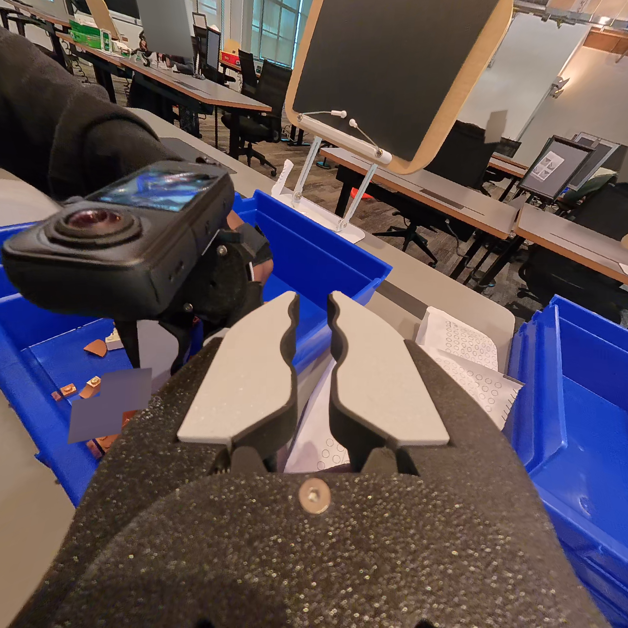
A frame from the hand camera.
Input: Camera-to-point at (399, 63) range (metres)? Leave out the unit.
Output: 0.407
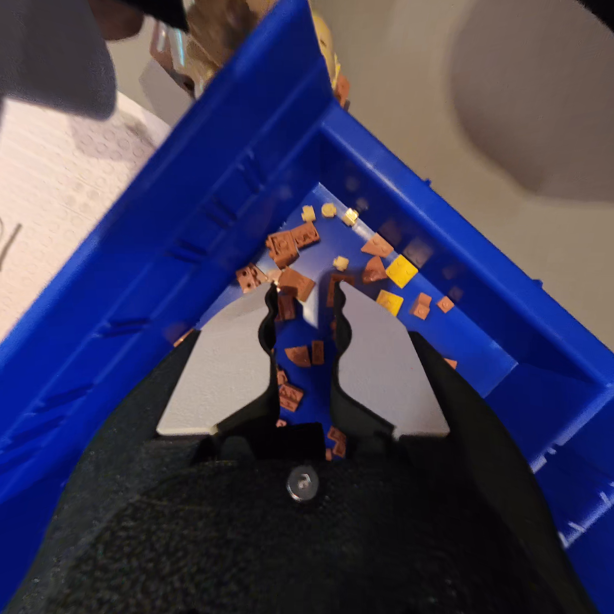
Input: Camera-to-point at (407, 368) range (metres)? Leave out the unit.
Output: 0.078
